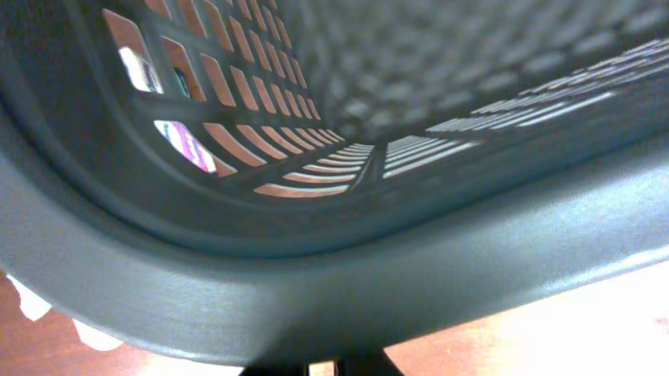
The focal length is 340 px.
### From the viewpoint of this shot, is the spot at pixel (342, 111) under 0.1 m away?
no

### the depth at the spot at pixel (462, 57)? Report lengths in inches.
around 11.1 in

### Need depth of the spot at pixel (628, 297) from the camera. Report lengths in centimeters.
around 29.5 cm

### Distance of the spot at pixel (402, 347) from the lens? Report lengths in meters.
around 0.331 m

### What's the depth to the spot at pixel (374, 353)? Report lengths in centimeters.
around 6.5 cm

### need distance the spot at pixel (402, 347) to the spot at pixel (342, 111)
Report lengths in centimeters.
around 23.4 cm

